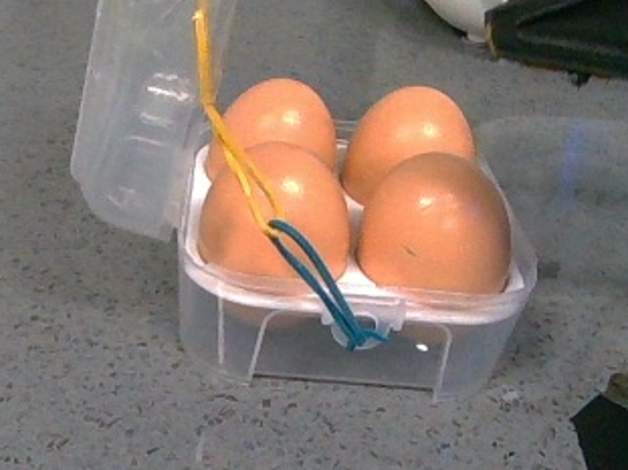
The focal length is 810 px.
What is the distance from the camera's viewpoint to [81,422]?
0.686ft

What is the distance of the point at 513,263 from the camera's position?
24.2 centimetres

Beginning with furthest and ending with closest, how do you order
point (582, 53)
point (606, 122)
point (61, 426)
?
point (606, 122)
point (61, 426)
point (582, 53)

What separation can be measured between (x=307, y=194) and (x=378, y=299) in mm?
33

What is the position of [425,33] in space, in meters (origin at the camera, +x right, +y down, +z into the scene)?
(0.068, -0.128, 0.527)

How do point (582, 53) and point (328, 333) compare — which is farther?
point (328, 333)

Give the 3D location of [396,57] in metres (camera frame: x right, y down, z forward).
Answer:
(0.047, -0.104, 0.485)

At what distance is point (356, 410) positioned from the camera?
0.757 feet

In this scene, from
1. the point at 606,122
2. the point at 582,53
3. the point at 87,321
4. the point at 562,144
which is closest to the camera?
the point at 582,53

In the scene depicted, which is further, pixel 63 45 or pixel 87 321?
pixel 63 45

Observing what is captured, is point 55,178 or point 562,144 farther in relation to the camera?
point 562,144

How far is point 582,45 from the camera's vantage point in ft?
0.58

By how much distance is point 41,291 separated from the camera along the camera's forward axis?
0.827 feet

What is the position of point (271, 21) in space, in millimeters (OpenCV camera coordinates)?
(-28, -137, 517)

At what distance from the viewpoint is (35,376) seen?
8.68 inches

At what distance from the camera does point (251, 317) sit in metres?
0.22

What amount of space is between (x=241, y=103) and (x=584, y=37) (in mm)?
113

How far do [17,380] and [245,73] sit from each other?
0.26 metres

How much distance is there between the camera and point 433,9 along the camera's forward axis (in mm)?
531

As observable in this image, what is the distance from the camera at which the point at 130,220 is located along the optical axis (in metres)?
0.21

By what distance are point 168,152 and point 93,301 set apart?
7.3 centimetres

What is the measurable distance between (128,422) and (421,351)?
0.271ft

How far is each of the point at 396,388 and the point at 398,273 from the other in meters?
0.04
